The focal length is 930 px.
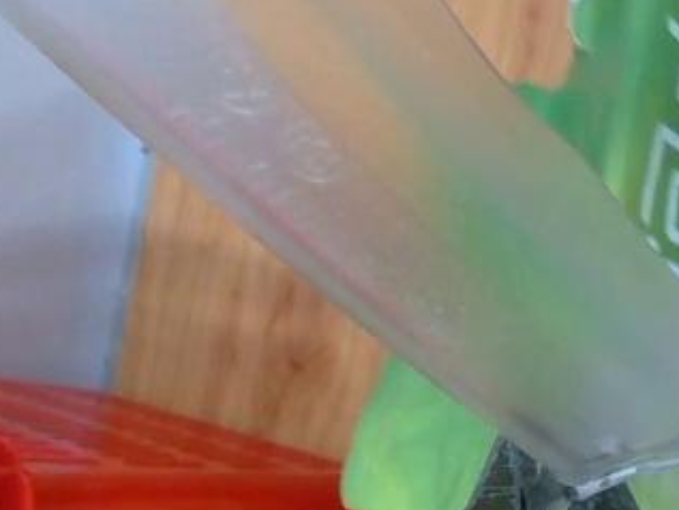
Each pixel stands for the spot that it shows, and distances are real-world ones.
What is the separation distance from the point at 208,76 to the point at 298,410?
46.2 centimetres

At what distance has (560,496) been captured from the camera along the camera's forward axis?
0.360 ft

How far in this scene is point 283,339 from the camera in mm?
544

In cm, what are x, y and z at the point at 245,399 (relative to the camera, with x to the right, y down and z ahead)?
(-5.2, 8.5, 56.0)

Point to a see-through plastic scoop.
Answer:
[352,144]

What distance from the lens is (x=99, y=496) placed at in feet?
1.064

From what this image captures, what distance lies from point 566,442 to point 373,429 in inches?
6.10

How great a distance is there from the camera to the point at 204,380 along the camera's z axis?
0.585m

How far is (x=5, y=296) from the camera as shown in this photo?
0.626m

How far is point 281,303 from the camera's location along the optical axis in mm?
549

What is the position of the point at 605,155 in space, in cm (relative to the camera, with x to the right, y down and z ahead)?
(5.5, -2.1, 19.0)

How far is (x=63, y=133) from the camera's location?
0.632 meters

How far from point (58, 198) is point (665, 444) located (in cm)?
57.0

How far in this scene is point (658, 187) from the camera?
0.634ft
